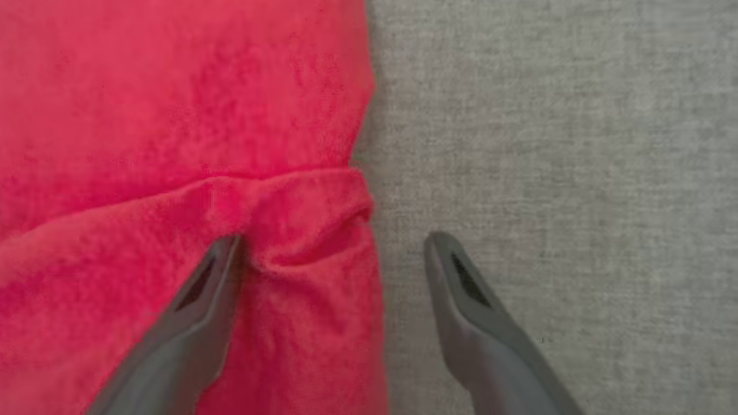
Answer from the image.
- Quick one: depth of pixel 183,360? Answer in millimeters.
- The camera is 73 mm from pixel 183,360.
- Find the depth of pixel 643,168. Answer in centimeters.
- 9.6 cm or so.
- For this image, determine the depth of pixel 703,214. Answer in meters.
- Roughly 0.092 m from the viewpoint.
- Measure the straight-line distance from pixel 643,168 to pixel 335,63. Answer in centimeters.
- Around 6.8 cm.
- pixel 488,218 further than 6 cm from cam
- Yes
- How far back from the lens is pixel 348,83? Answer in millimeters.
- 101 mm, roughly.
